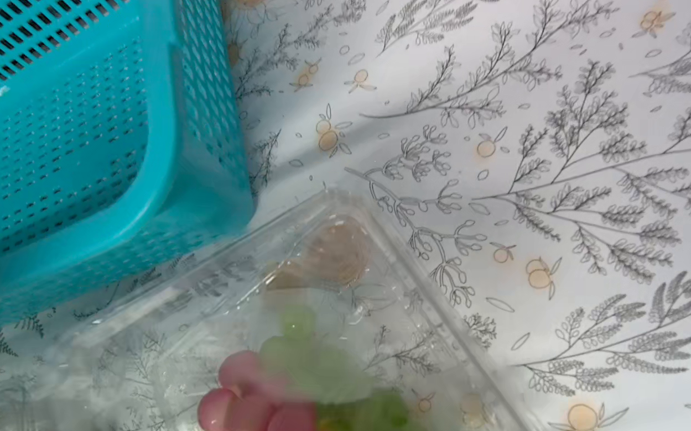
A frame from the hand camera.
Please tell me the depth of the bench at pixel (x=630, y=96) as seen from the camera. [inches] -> 7.2 inches.
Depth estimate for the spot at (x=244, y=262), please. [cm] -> 23.6 centimetres.
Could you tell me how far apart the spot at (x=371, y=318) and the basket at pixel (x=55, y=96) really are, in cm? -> 33.5 centimetres.
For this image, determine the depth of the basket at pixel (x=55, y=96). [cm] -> 34.3 centimetres.
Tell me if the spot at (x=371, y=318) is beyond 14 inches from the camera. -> No.
